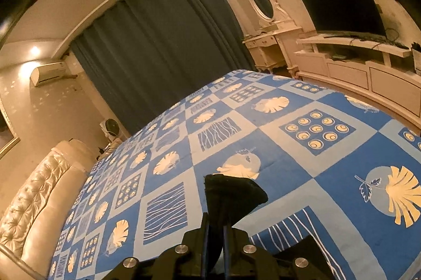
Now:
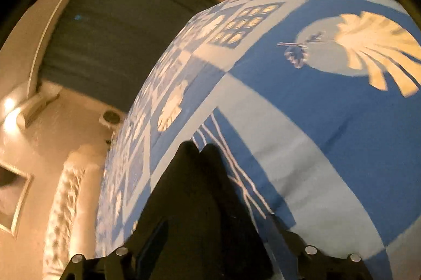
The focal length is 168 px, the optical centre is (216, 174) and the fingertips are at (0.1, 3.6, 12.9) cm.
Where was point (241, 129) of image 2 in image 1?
[330, 229]
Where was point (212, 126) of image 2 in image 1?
[305, 220]
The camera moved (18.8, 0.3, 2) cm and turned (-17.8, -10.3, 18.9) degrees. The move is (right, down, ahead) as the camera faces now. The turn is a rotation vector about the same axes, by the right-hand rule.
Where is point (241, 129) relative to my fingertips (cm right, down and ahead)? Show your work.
Match in image 1: (330, 229)
Lens distortion: too large to triangulate
Depth by eye ≈ 14.8 cm
Right of the camera ≈ 2.3 cm
Down from the camera ≈ -4.2 cm
Offset = (right, down, depth) − fingertips = (2.3, -4.2, 14.8) − (0.1, 3.6, 12.9) = (2.2, -7.8, 1.9) cm
Would closing now pinch that exact spot? no
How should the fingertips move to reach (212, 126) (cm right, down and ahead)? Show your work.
Match in image 1: (305, 220)
Lens distortion: too large to triangulate
Depth by eye ≈ 18.5 cm
Right of the camera ≈ -0.4 cm
Down from the camera ≈ -5.5 cm
Offset = (right, down, depth) − fingertips = (-0.4, -5.5, 18.5) − (0.1, 3.6, 12.9) = (-0.5, -9.1, 5.6) cm
Would closing now pinch that exact spot? no
